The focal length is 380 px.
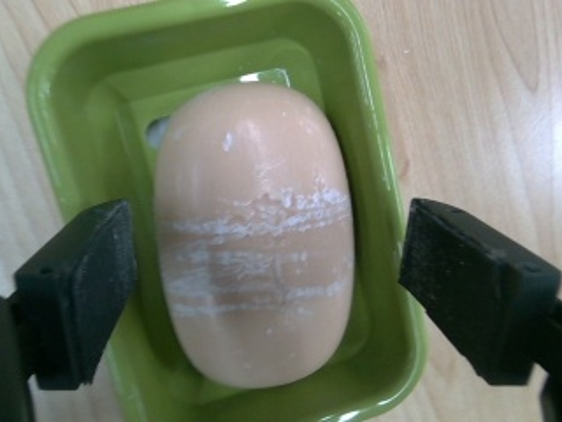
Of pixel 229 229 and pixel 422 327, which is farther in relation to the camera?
pixel 422 327

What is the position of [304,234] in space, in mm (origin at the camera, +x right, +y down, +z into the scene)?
(5, 5, 84)

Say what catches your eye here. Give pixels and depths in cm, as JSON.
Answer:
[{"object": "green soap dish", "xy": [227, 53], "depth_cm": 12.0}]

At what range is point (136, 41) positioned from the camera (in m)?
0.096

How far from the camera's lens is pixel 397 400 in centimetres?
11.6

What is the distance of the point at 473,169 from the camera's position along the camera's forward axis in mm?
157

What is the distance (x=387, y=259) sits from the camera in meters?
0.117

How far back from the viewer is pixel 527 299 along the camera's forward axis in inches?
2.69

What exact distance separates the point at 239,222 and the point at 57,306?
3.8 cm

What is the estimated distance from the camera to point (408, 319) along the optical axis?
0.116 m

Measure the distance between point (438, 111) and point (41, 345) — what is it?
14.8 cm

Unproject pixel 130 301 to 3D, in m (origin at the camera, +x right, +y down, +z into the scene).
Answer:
(-0.042, 0.025, 0.102)

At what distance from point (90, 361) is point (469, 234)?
0.077m

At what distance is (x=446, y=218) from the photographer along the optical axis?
0.274 ft

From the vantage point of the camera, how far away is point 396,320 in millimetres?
120

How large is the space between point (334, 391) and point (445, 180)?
0.090 meters

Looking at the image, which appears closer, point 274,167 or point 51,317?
point 51,317
